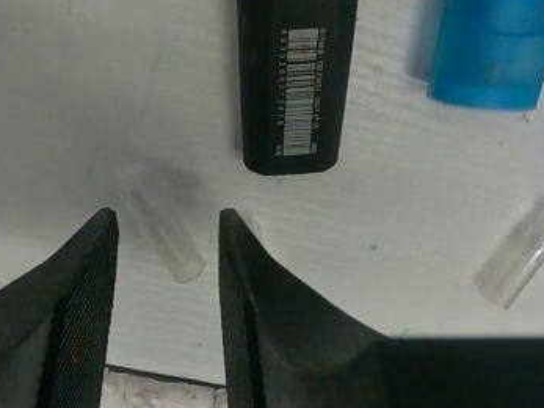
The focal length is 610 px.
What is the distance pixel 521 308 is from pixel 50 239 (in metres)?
0.145

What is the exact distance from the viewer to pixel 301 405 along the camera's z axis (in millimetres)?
57

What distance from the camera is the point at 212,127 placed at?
0.153m

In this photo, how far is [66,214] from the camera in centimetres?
15.8

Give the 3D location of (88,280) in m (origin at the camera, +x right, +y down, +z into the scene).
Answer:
(-0.033, 0.014, 0.108)

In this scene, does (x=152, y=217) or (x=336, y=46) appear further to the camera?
(x=152, y=217)

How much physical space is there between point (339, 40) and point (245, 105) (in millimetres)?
26

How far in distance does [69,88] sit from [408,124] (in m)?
0.086

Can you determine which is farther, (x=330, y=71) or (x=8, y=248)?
(x=8, y=248)

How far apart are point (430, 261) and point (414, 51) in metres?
0.066

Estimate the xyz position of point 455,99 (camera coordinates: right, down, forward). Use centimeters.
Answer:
(4.3, -2.5, 14.8)

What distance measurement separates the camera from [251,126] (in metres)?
0.144

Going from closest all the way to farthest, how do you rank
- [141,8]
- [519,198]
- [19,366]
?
[19,366], [141,8], [519,198]

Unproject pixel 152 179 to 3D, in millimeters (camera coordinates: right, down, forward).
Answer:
(-31, -6, 158)

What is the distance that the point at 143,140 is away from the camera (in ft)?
0.496

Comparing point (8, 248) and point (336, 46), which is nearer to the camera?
point (336, 46)

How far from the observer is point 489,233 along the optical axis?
18.6 centimetres

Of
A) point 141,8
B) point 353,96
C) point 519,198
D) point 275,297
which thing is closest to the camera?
point 275,297

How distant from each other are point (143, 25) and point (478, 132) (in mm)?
92

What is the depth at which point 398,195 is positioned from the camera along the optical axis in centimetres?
17.4

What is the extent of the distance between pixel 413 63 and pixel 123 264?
94 millimetres

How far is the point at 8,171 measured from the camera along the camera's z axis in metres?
0.149

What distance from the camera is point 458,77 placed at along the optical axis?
0.478 ft
